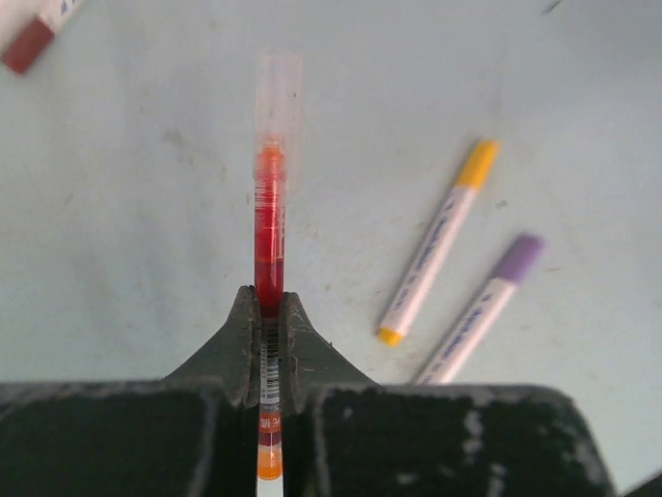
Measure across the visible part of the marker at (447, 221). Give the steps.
Physical size ≈ 12.2 cm
Opposite edges: (386, 343), (489, 141)
Size in pixels = √((489 − 386)² + (343 − 141)²) = 227 px
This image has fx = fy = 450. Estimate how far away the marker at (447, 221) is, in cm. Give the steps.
Distance = focal length × physical size ÷ size in pixels = 450 × 12.2 ÷ 227 = 24.2 cm
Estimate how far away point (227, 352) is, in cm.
9.4
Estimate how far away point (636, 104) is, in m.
0.26
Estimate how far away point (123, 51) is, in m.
0.25
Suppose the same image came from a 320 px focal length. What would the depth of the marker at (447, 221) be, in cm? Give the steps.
Distance = focal length × physical size ÷ size in pixels = 320 × 12.2 ÷ 227 = 17.2 cm
